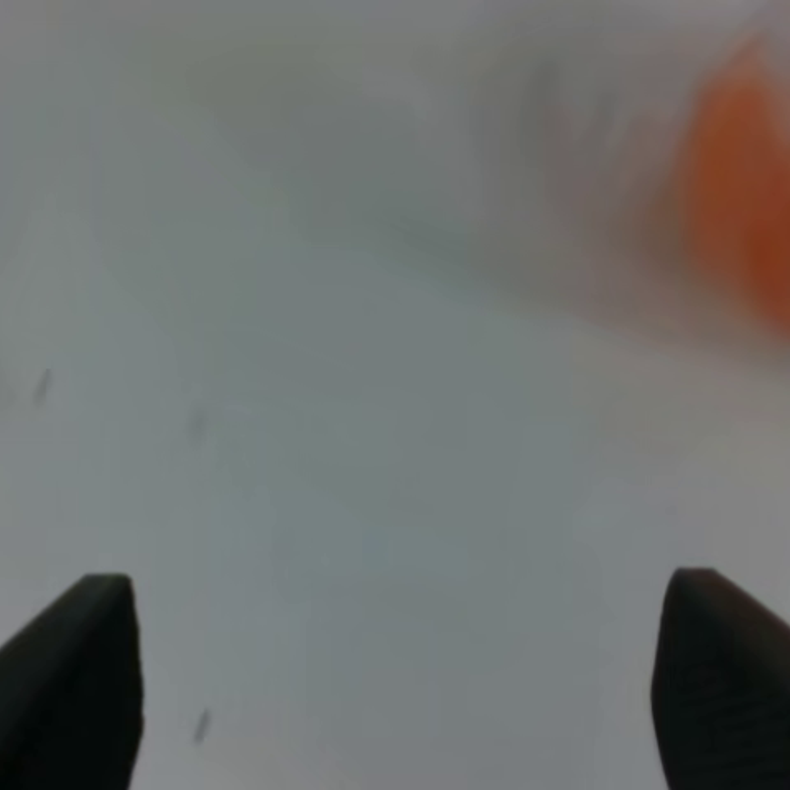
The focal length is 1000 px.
Question: In the image, to point at the orange seen at column 789, row 198, up or down for the end effector?
Answer: up

Question: What left-right shift would put the TCP in line with the orange seen at column 789, row 198 in millimetres? Digits only. Positive means left.
Answer: -71

